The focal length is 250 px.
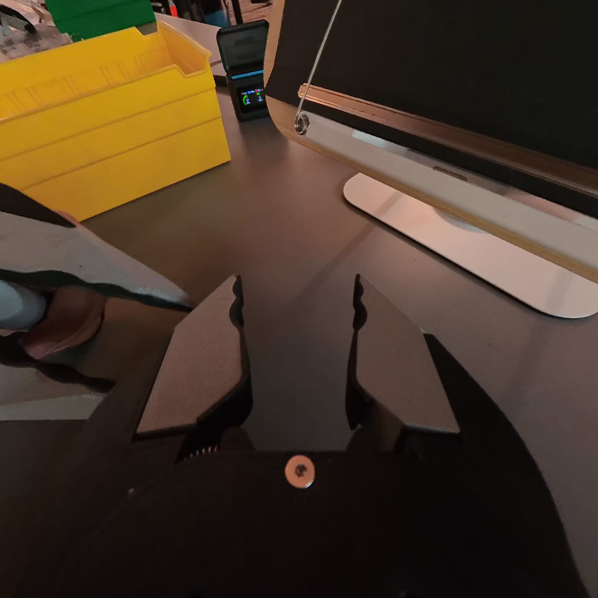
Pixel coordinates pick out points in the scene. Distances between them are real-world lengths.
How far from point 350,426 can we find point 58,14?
1.269 m

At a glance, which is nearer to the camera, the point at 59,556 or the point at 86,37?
the point at 59,556

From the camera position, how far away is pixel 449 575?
0.125 feet

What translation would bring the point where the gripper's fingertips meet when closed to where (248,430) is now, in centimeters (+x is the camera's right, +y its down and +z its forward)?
(-3.1, 9.6, 0.4)

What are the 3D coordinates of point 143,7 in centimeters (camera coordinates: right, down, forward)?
(-48.9, -91.7, 78.8)

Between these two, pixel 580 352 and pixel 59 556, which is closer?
pixel 59 556

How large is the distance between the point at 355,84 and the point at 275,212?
0.132 metres

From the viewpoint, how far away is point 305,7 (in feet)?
0.530

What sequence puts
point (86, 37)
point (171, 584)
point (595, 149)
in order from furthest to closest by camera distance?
point (86, 37), point (595, 149), point (171, 584)

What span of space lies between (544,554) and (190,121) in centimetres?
36.2

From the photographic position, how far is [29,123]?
211mm

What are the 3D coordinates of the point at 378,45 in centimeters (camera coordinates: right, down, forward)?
(4.4, -14.0, 13.9)

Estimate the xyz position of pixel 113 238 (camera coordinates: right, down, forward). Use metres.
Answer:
(-0.199, -0.064, 0.269)

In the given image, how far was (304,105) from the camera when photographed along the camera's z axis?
0.576 ft

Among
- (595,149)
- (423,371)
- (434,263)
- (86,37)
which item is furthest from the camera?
(86,37)

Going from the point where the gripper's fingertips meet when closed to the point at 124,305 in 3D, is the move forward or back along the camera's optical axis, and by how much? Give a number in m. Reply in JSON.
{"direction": "forward", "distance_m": 0.066}

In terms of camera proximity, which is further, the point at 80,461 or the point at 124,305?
the point at 124,305

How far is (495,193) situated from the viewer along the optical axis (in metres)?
0.109

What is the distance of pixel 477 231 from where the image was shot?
0.216 metres

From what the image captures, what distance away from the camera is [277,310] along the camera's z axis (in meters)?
0.200

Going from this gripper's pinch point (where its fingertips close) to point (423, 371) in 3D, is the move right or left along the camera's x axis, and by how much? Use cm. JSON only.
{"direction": "right", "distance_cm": 3.8}

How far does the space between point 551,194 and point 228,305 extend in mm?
146

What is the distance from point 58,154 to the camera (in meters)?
0.235

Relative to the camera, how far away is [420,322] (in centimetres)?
18.2

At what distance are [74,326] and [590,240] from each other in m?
0.255

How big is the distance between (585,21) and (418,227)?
13.9 cm

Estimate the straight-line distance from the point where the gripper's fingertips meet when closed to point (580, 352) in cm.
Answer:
18.6
